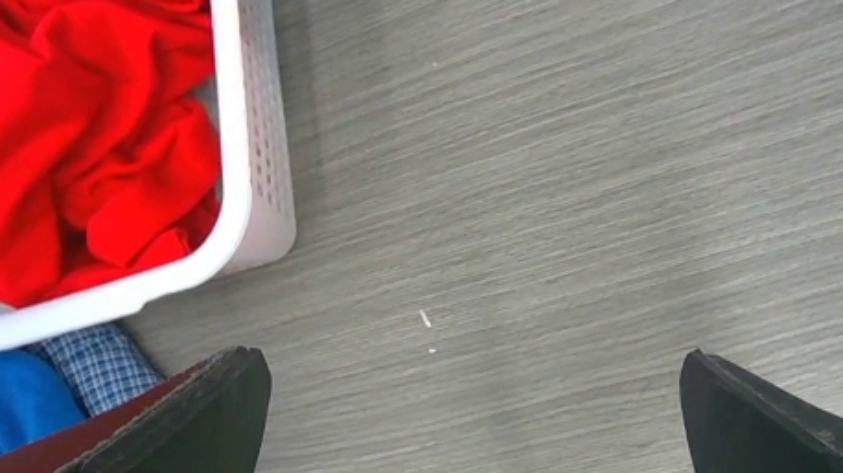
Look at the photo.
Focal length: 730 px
Prompt: Tell me the sideways offset of the cloth at 56,48 relative to the end effector.
Response: It comes to 188 mm to the left.

Prompt: If the gripper moves 90 mm in the direction it points, is it still short of the cloth at 56,48, or not?
Response: Yes.

